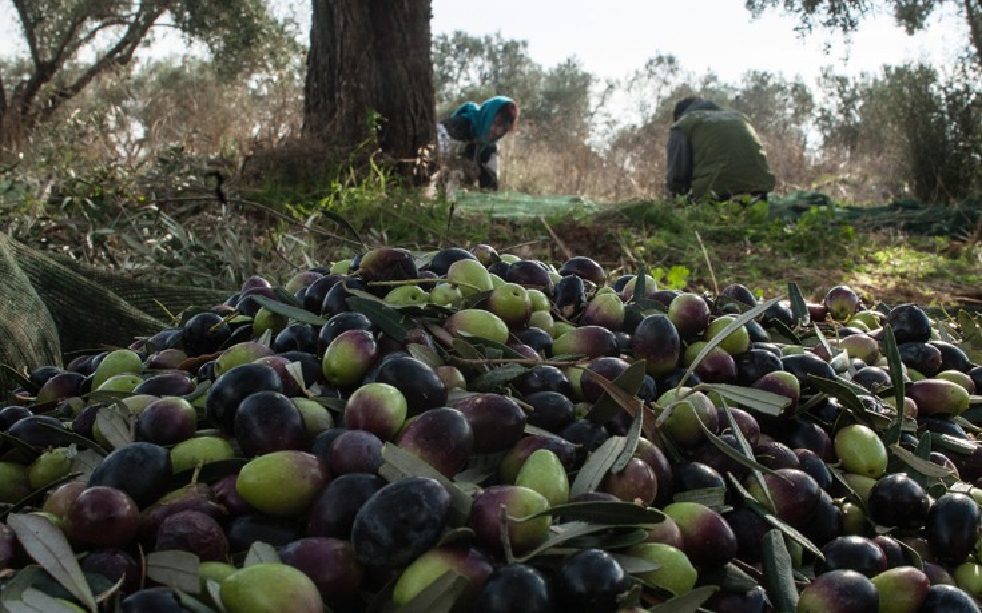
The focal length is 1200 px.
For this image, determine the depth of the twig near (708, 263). 1070 mm
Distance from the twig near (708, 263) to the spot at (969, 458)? 314 mm
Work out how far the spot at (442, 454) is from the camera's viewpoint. 734 mm
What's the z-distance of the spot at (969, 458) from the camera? 824 mm
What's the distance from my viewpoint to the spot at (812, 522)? 765 mm
